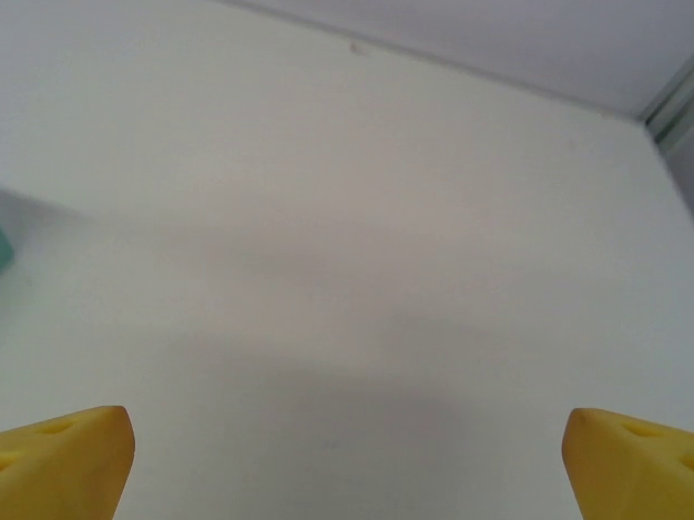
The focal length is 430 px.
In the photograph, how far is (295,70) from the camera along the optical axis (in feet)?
1.152

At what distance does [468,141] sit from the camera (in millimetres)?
337

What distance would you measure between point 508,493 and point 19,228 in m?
0.264

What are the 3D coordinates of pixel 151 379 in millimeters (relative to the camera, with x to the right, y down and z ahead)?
(-84, 52, 186)

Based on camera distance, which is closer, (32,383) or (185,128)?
(32,383)

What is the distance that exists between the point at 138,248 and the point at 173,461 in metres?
0.108

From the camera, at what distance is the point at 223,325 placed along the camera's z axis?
0.680 ft

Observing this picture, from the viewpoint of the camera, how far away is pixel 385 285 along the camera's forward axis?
240 mm

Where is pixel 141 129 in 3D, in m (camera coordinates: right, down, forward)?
(-0.131, -0.083, 0.275)

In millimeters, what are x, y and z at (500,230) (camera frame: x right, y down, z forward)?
(101, -20, 284)

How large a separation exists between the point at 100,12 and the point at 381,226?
29.4 cm

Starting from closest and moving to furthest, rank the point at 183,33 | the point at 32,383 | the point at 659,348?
the point at 32,383, the point at 659,348, the point at 183,33

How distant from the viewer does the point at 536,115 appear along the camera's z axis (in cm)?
38.5

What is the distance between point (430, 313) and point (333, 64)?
0.795 feet

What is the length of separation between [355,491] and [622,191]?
310 millimetres

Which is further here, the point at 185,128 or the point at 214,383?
the point at 185,128

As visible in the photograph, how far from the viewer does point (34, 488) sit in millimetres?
65

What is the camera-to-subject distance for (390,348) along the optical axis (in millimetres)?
218

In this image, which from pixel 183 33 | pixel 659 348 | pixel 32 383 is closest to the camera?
pixel 32 383

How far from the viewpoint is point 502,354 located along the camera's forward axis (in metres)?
0.229

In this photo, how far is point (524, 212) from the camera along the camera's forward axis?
30.0 centimetres

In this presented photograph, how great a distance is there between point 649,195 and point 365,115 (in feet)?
0.780

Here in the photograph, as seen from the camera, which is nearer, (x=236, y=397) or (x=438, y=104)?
(x=236, y=397)
